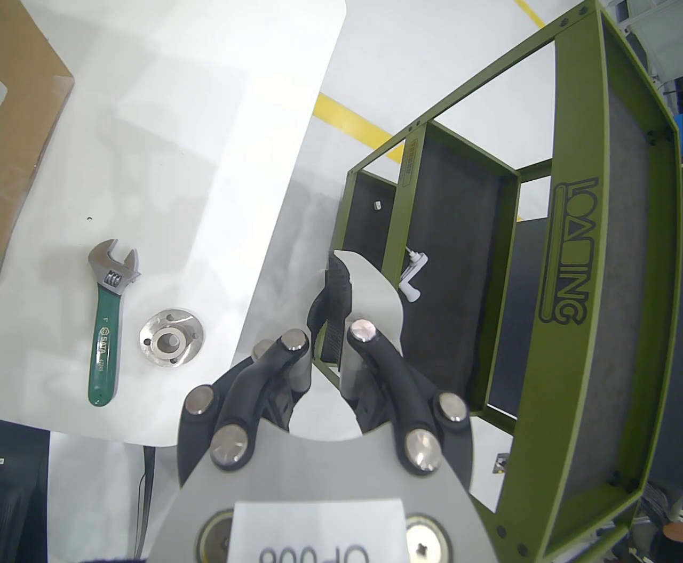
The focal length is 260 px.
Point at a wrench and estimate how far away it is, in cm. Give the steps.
Position in the image: (112, 276)
Opposite edges: (113, 239), (113, 393)
Apparent size = 393 − 239 = 154 px
Real size ≈ 14.9 cm
Depth = focal length × real size ÷ apparent size = 260 × 14.9 ÷ 154 = 25.2 cm
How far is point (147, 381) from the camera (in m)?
0.248
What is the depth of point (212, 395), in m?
0.071
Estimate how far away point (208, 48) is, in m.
0.262
